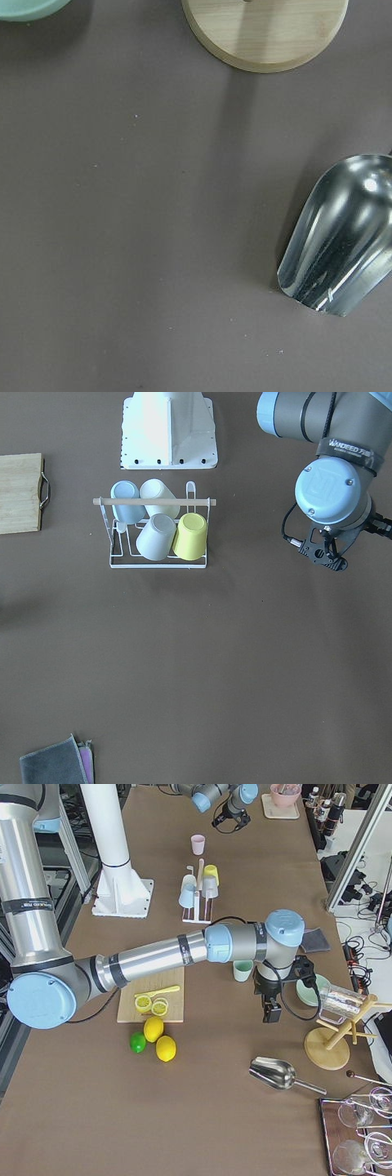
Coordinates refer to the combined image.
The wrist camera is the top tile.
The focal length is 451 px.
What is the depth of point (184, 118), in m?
0.40
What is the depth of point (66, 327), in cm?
39.7
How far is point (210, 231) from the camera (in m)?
0.40
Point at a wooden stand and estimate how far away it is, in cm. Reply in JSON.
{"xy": [269, 17], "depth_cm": 39.4}
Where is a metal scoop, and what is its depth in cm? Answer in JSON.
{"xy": [357, 231], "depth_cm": 38.3}
